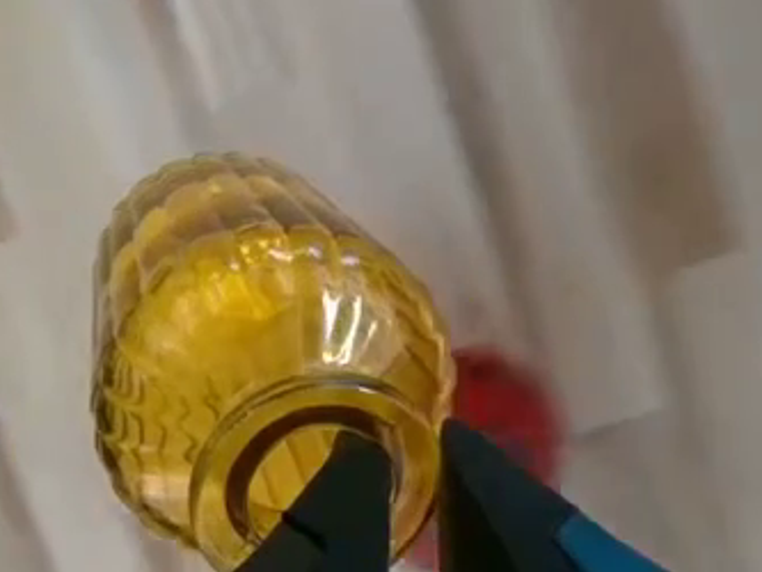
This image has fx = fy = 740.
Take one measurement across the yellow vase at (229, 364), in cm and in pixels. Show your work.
Physical size ≈ 5.5 cm
Edges: (97, 364), (451, 364)
Size in pixels = 451 - 97 = 354 px
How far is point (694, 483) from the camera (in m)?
0.284
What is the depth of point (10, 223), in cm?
31.2
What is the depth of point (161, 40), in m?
0.295
